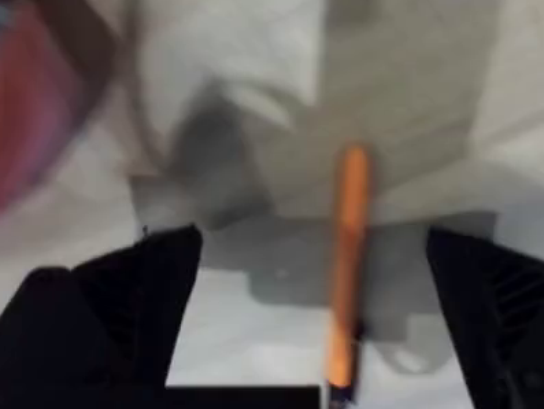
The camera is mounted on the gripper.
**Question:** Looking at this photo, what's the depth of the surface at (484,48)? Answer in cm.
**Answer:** The camera is 16.7 cm from the surface at (484,48).

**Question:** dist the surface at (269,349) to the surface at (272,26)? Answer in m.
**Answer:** Around 0.146 m.

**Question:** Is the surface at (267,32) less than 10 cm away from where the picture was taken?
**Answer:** no

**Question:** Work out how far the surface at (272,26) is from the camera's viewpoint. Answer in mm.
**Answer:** 177 mm, roughly.

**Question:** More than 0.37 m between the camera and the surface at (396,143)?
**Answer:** no

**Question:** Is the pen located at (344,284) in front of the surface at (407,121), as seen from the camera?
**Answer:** no

